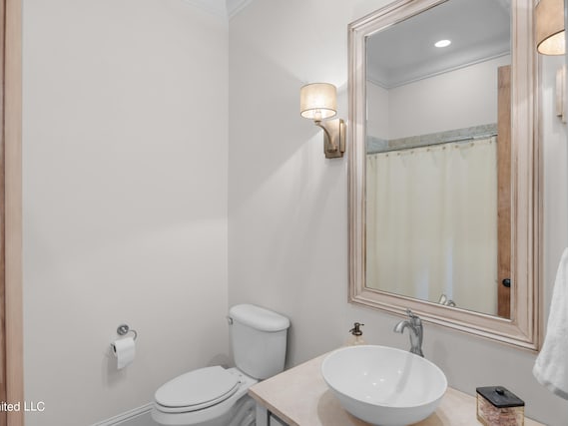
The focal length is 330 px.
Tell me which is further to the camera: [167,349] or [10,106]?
[167,349]

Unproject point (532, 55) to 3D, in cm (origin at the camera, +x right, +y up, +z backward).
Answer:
(75, 47, -100)

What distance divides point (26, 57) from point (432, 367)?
6.89 feet

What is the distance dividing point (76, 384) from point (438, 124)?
2070 mm

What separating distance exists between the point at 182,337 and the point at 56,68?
1.61 meters

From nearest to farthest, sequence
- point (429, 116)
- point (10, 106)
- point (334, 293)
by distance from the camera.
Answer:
point (10, 106), point (429, 116), point (334, 293)

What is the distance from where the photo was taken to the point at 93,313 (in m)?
1.69

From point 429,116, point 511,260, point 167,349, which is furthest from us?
point 167,349

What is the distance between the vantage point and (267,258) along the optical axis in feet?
6.38

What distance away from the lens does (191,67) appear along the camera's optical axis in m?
2.05

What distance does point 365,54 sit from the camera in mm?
1437

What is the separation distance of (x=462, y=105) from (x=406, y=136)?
0.22 meters

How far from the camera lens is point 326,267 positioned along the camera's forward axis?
161cm

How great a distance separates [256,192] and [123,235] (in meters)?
0.79

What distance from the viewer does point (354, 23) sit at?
1461mm

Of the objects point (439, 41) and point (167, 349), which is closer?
point (439, 41)

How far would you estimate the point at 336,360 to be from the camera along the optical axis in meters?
1.17

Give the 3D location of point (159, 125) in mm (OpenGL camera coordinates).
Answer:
(-734, 517, -1912)

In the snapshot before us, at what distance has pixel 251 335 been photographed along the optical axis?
1803mm

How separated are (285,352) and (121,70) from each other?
5.90 ft

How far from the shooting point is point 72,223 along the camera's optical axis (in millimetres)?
1624

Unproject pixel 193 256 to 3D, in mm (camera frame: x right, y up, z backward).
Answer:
(-576, -278, -2065)

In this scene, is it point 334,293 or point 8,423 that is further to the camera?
point 334,293
